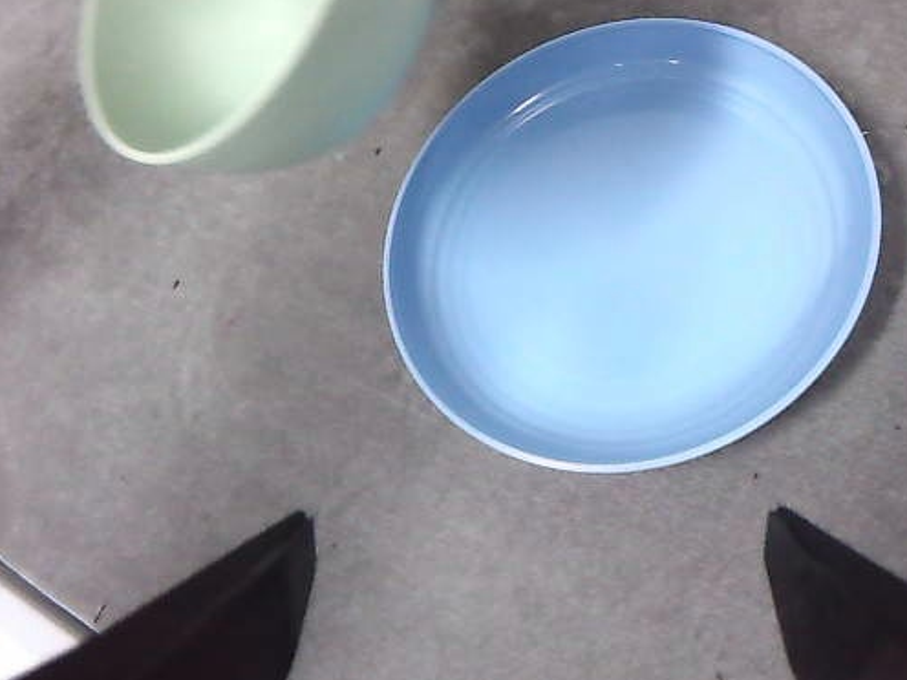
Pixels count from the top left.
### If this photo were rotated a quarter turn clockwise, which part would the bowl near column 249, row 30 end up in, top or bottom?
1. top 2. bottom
1

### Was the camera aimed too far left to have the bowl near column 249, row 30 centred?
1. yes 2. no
2

